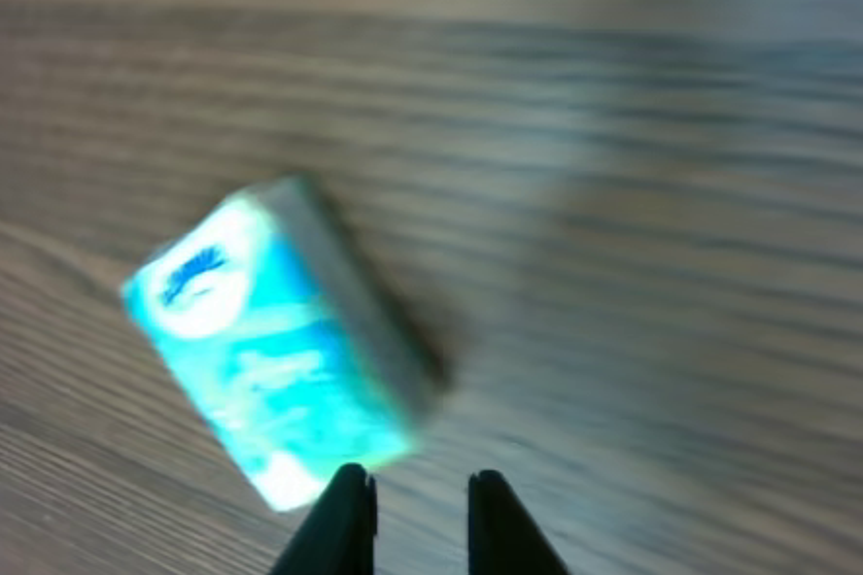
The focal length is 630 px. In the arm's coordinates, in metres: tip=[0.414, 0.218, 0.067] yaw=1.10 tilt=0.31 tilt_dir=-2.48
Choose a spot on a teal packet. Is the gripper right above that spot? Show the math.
Teal packet: at (302, 368)
Spot straight below the gripper: (516, 327)
Gap right in the picture ≈ -0.044 m
Gap up in the picture ≈ -0.003 m
Picture right, in the arm's axes = (cos(yaw), sin(yaw)) = (cos(1.10), sin(1.10)) = (0.454, 0.891)
Picture up, in the arm's axes = (-sin(yaw), cos(yaw)) = (-0.891, 0.454)
Move = gap right × picture right + gap up × picture up = -0.044 × (0.454, 0.891) + (-0.003) × (-0.891, 0.454) = (-0.017, -0.041) m
Goal = tip + move = (0.414, 0.218) + (-0.017, -0.041) = (0.397, 0.177) m
Distance to move = √((-0.017)² + (-0.041)²) = 0.044 m
Lined up (within 0.02 m)? 0.044 ≥ 0.02, so no
